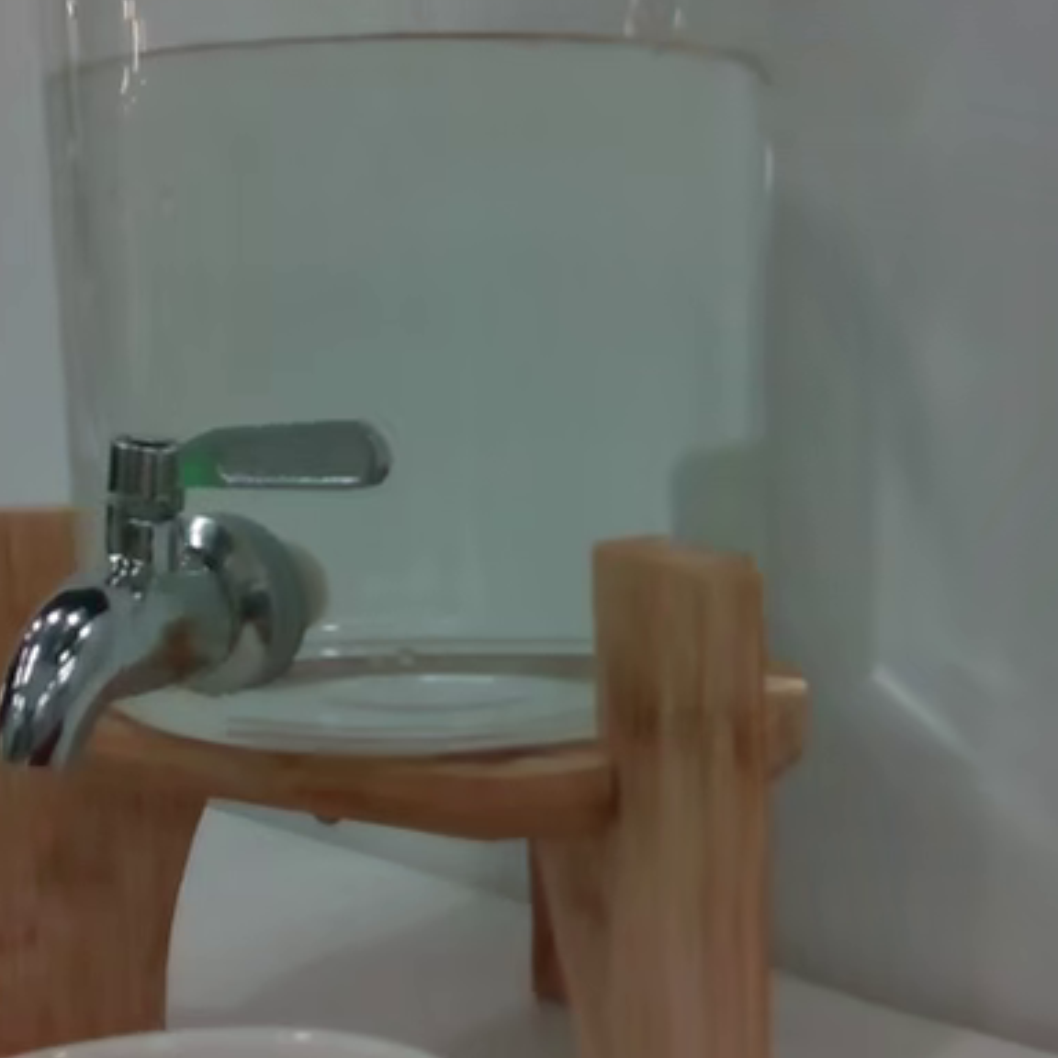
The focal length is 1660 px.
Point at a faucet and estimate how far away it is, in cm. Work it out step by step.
Position in the image: (196, 602)
Edge pixels: (105, 554), (300, 646)
Size in the image = sqrt((300 - 105)**2 + (646 - 554)**2) = 216 px
Actual size ~ 4.1 cm
Distance = focal length * actual size / size in the image = 1660 * 4.1 / 216 = 31.5 cm
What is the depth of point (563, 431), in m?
0.317
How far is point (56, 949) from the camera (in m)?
0.389
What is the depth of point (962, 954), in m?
0.447
